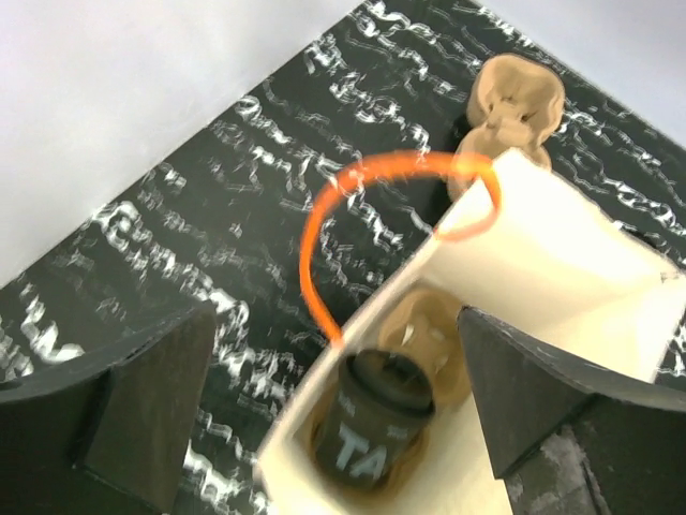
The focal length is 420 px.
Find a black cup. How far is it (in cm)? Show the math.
Location: (382, 405)
Edges: (354, 486), (398, 354)
Size in pixels = sqrt((398 - 354)**2 + (486 - 354)**2) = 139 px
Real size ~ 11.4 cm
Distance = focal length * real size / size in pixels = 420 * 11.4 / 139 = 34.4 cm
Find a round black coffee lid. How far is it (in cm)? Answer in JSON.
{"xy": [387, 374], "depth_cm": 34.5}
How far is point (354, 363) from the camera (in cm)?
34.7
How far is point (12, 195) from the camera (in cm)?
37.6
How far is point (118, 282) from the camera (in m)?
0.455
